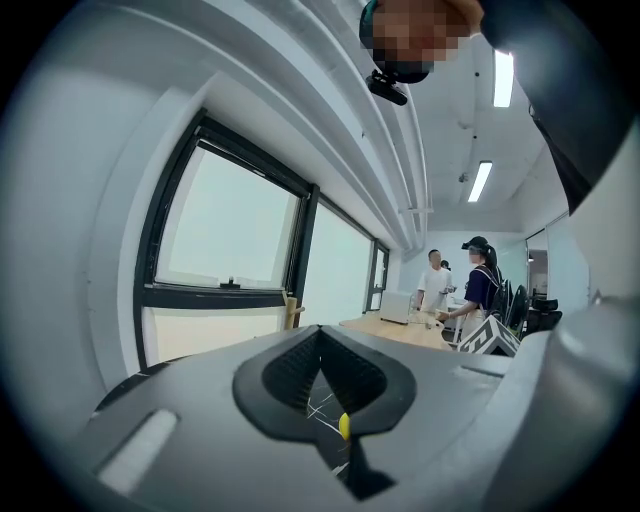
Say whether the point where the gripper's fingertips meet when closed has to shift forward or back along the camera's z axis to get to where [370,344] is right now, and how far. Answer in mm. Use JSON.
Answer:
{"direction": "back", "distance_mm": 35}

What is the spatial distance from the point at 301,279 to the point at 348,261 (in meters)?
0.911

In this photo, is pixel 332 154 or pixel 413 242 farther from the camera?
pixel 413 242

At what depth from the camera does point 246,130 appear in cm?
64.9

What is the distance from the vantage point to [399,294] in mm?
1239

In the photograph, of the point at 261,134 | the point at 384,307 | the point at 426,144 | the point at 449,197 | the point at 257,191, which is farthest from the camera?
the point at 449,197

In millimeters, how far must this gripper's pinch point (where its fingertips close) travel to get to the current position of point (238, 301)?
821

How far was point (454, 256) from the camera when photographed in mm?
2977

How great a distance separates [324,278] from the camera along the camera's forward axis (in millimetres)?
1450

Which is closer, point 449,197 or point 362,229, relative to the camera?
point 362,229

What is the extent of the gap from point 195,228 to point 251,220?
32.8cm

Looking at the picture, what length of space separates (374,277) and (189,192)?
260.2 centimetres

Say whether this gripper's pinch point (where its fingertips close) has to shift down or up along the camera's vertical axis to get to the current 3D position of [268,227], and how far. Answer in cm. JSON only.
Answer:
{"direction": "up", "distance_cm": 22.7}

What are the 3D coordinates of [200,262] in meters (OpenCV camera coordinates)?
(-0.612, 0.048, 0.663)

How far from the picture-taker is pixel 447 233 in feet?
10.348

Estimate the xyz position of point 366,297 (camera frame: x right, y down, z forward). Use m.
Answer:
(0.789, 0.734, 2.383)

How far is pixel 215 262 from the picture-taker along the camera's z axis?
0.726 metres

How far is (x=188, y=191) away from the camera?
0.579 metres

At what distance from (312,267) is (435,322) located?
53.77 inches

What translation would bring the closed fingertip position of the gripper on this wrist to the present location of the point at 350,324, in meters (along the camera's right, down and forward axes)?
(0.237, 0.499, 0.981)

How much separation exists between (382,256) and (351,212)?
1.770m

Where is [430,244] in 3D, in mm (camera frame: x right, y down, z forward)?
(2832, -225, 3318)

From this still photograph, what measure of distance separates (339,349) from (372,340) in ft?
0.068

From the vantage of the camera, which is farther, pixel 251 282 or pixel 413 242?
pixel 413 242

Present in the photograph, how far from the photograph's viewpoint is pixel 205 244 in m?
0.679

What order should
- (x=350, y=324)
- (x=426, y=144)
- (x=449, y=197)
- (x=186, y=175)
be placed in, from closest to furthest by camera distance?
(x=186, y=175) → (x=350, y=324) → (x=426, y=144) → (x=449, y=197)

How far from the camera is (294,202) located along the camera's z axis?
1.126 m
